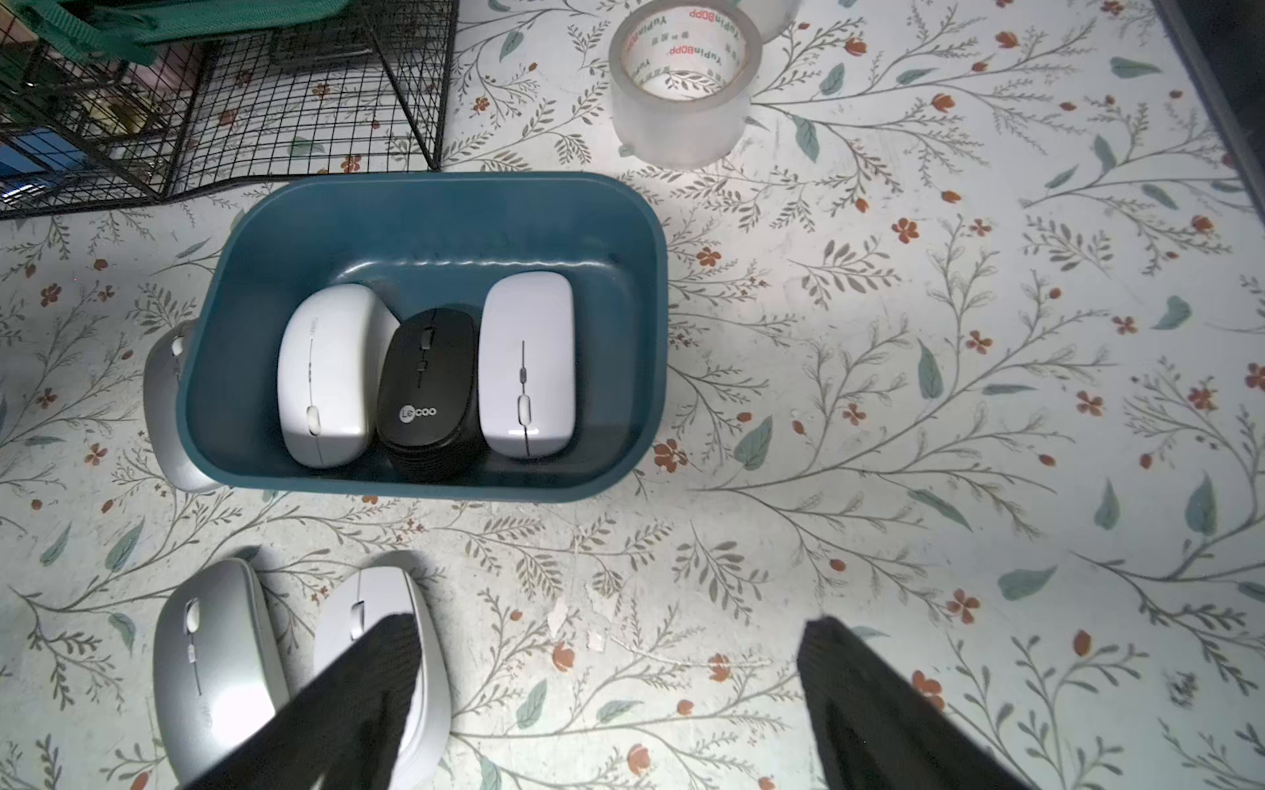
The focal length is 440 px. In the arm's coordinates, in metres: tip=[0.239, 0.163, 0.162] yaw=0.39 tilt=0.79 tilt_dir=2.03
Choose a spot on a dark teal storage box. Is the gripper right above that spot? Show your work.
Dark teal storage box: at (423, 237)
Going straight down, the gripper lands at: (639, 585)
Offset right in the picture ≈ -0.135 m
Offset up in the picture ≈ 0.195 m
Picture right, in the arm's axes = (cos(yaw), sin(yaw)) = (cos(0.39), sin(0.39)) = (0.925, 0.380)
Picture up, in the arm's axes = (-sin(yaw), cos(yaw)) = (-0.380, 0.925)
Move = offset right × picture right + offset up × picture up = -0.135 × (0.925, 0.380) + 0.195 × (-0.380, 0.925) = (-0.199, 0.129) m
Target = tip + move = (0.239, 0.163) + (-0.199, 0.129) = (0.040, 0.292) m
Length of the move = √((-0.199)² + 0.129²) = 0.237 m
Lined up (within 0.02 m)? 0.237 ≥ 0.02, so no
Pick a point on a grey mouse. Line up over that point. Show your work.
Grey mouse: at (221, 689)
Going straight down, the gripper lands at: (639, 585)
Offset right in the picture ≈ -0.208 m
Offset up in the picture ≈ -0.045 m
Picture right, in the arm's axes = (cos(yaw), sin(yaw)) = (cos(0.39), sin(0.39)) = (0.925, 0.380)
Picture up, in the arm's axes = (-sin(yaw), cos(yaw)) = (-0.380, 0.925)
Move = offset right × picture right + offset up × picture up = -0.208 × (0.925, 0.380) + (-0.045) × (-0.380, 0.925) = (-0.175, -0.121) m
Target = tip + move = (0.239, 0.163) + (-0.175, -0.121) = (0.064, 0.042) m
Length of the move = √((-0.175)² + (-0.121)²) = 0.213 m
Lined up before the move (within 0.02 m)? 0.213 ≥ 0.02, so no
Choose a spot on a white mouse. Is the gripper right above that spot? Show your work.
White mouse: at (340, 327)
Going straight down, the gripper lands at: (639, 585)
Offset right in the picture ≈ -0.173 m
Offset up in the picture ≈ 0.133 m
Picture right, in the arm's axes = (cos(yaw), sin(yaw)) = (cos(0.39), sin(0.39)) = (0.925, 0.380)
Picture up, in the arm's axes = (-sin(yaw), cos(yaw)) = (-0.380, 0.925)
Move = offset right × picture right + offset up × picture up = -0.173 × (0.925, 0.380) + 0.133 × (-0.380, 0.925) = (-0.211, 0.057) m
Target = tip + move = (0.239, 0.163) + (-0.211, 0.057) = (0.028, 0.220) m
Length of the move = √((-0.211)² + 0.057²) = 0.219 m
Lined up (within 0.02 m)? 0.219 ≥ 0.02, so no
